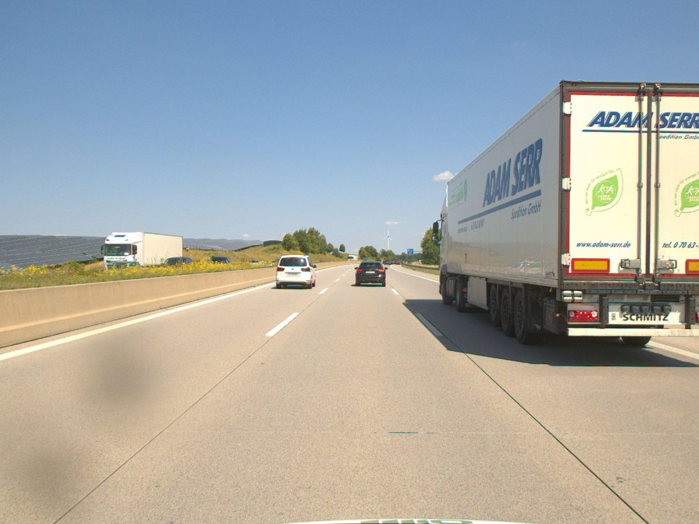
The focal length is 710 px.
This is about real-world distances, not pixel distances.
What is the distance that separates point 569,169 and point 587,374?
107 inches

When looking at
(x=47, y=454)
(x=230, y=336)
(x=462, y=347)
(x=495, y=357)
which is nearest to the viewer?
(x=47, y=454)

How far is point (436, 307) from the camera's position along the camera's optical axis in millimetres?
22816

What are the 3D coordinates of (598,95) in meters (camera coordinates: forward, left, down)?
(9.09, -3.26, -2.08)

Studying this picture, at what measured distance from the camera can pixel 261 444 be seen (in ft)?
19.1

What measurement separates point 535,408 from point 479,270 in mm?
10192

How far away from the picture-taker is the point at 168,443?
5933 millimetres

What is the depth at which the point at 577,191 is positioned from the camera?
947 centimetres

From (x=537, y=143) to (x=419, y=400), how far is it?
5572mm

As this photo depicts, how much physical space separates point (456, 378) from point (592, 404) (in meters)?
2.04

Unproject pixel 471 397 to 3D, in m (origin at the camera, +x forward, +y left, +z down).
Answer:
(7.90, -1.37, 1.45)

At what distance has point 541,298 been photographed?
11.6 m

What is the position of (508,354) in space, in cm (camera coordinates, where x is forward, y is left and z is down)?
(1150, -262, 145)

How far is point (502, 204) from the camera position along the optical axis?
47.7ft

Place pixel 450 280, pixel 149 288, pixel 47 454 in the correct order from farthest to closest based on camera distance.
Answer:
pixel 450 280
pixel 149 288
pixel 47 454

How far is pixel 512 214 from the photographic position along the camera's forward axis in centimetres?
1357

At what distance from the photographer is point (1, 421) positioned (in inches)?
269

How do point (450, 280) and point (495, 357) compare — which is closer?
point (495, 357)

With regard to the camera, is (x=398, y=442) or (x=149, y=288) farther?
(x=149, y=288)

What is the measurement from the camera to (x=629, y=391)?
8.31m

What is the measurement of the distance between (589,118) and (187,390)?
19.7 feet

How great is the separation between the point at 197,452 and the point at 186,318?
1289cm

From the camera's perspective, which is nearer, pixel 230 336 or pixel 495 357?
pixel 495 357
